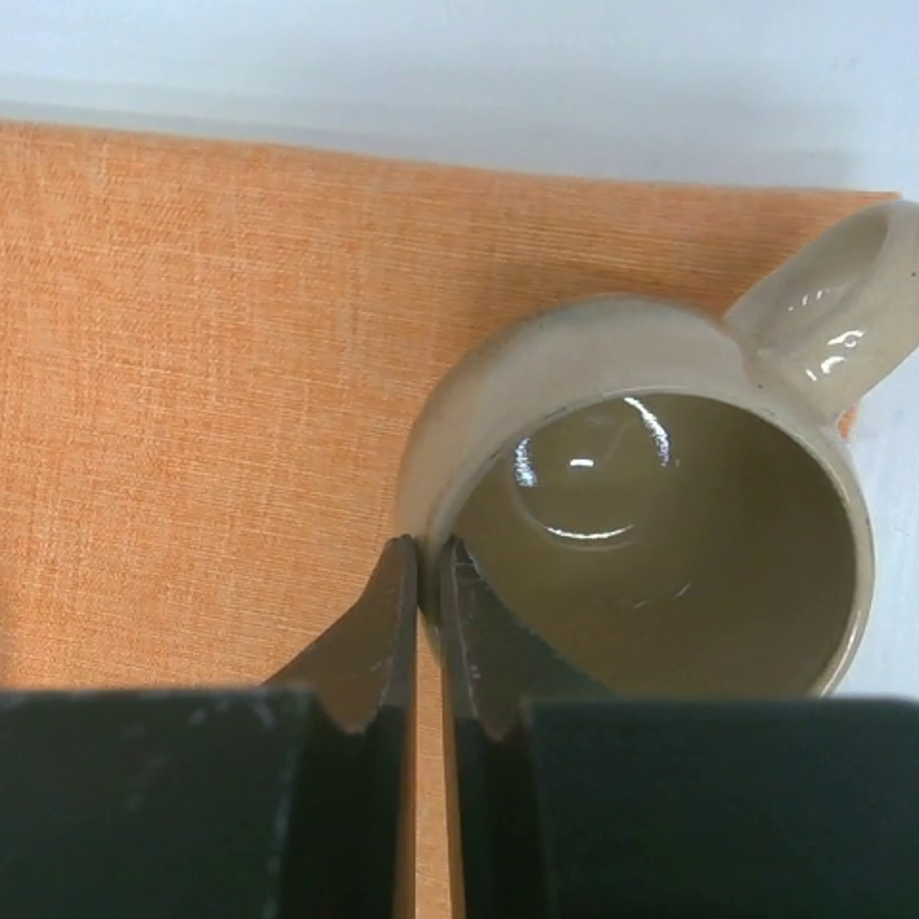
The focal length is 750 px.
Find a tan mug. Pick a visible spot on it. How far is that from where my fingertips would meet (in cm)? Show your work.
Where the fingertips would meet: pixel (429, 558), depth ≈ 14.9 cm
Tan mug: pixel (632, 458), depth ≈ 19.5 cm
Ahead = object depth - fingertip depth = 19.5 - 14.9 = 4.6 cm
Right of the fingertips ≈ 5.2 cm
Down from the fingertips ≈ -2.0 cm
Distance = sqrt(ahead^2 + right^2 + down^2) = sqrt(4.6^2 + 5.2^2 + (-2.0)^2) = 7.2 cm
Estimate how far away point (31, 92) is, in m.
0.248
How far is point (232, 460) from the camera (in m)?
0.256
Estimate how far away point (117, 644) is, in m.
0.273
